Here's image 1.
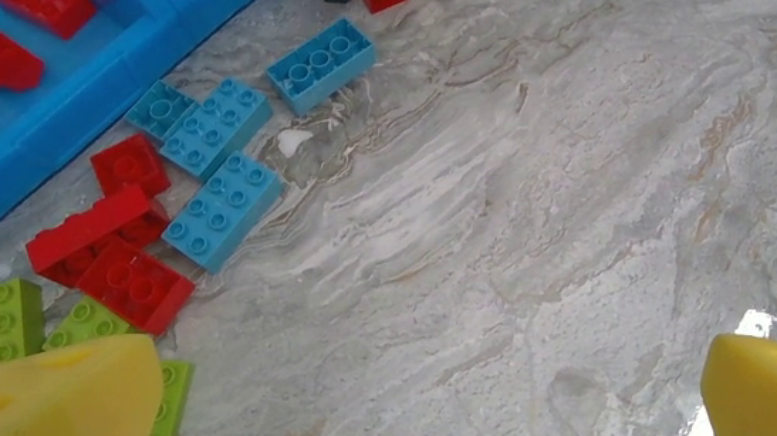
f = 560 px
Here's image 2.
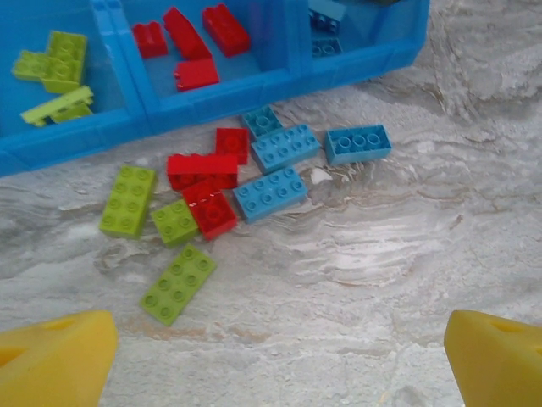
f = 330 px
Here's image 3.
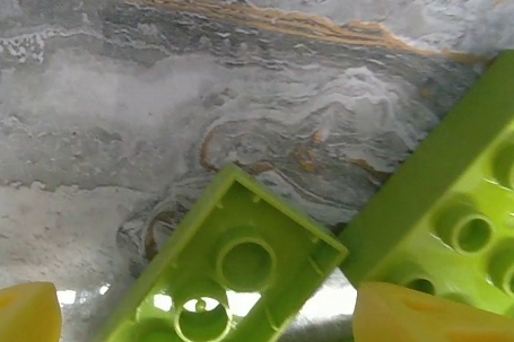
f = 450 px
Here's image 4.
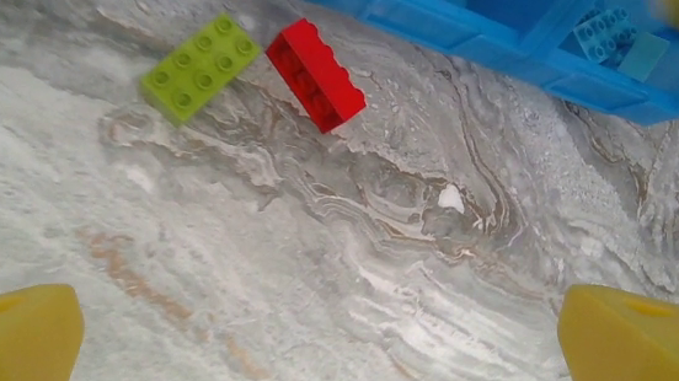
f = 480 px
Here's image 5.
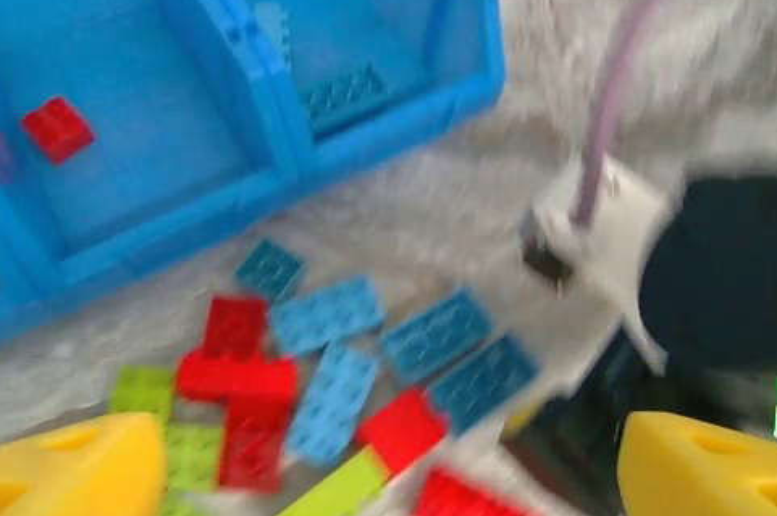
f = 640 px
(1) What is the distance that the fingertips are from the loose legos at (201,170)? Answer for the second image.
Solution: About 0.228 metres.
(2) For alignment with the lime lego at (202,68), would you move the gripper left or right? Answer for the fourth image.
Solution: Left.
